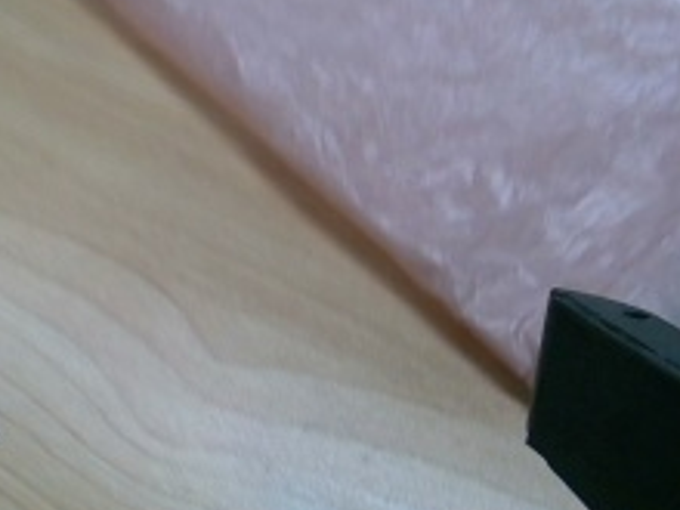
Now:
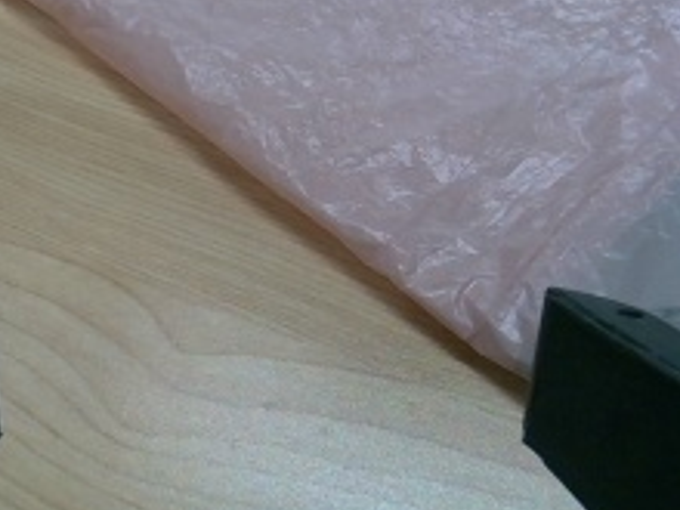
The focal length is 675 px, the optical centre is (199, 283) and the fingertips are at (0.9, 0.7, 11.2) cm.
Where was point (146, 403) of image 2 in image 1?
[176, 412]
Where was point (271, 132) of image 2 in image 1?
[326, 137]
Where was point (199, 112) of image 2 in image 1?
[251, 107]
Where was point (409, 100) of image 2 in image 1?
[472, 116]
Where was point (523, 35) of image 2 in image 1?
[592, 60]
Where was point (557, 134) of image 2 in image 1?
[627, 168]
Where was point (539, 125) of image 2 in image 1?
[608, 156]
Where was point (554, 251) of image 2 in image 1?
[623, 291]
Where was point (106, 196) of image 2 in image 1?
[143, 185]
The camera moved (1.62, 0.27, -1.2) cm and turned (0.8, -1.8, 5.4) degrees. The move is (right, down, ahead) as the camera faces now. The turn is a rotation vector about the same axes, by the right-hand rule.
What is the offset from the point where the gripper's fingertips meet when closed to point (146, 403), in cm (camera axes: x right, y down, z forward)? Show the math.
In image 1: (176, 412)
Lens distortion: small
Without the rotation = (176, 412) rotated by (-0.8, 1.8, -5.4) degrees = (210, 422)
Shift in x = 210 - 146 = 64 px
Pixels from centre = 210 - 199 = 11 px
Depth = (focal length * move right - pixels from centre * move ahead) / shift = (675 * 1.62 - 11 * (-1.2)) / 64 = (1093.5 - (-13.2)) / 64 = 1106.7 / 64 = 17.3 cm
Right of the camera = (x - centre x) * depth / focal length = (146 - 199) * 17.3 / 675 = -1.4 cm
Down from the camera = (y - centre y) * depth / focal length = (403 - 283) * 17.3 / 675 = 3.1 cm
From the fingertips = (right, down, depth) - fingertips = (-1.4, 3.1, 17.3) - (0.9, 0.7, 11.2) = (-2.3, 2.4, 6.1) cm
Would closing now pinch that exact spot? no
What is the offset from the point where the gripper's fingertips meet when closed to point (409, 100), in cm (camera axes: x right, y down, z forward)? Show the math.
In image 1: (472, 116)
Lens distortion: small
Without the rotation = (472, 116) rotated by (-0.8, 1.8, -5.4) degrees = (479, 98)
Shift in x = 479 - 409 = 70 px
Pixels from centre = 479 - 199 = 280 px
Depth = (focal length * move right - pixels from centre * move ahead) / shift = (675 * 1.62 - 280 * (-1.2)) / 70 = (1093.5 - (-336)) / 70 = 1429.5 / 70 = 20.4 cm
Right of the camera = (x - centre x) * depth / focal length = (409 - 199) * 20.4 / 675 = 6.3 cm
Down from the camera = (y - centre y) * depth / focal length = (100 - 283) * 20.4 / 675 = -5.5 cm
From the fingertips = (right, down, depth) - fingertips = (6.3, -5.5, 20.4) - (0.9, 0.7, 11.2) = (5.4, -6.2, 9.2) cm
Would closing now pinch that exact spot? no
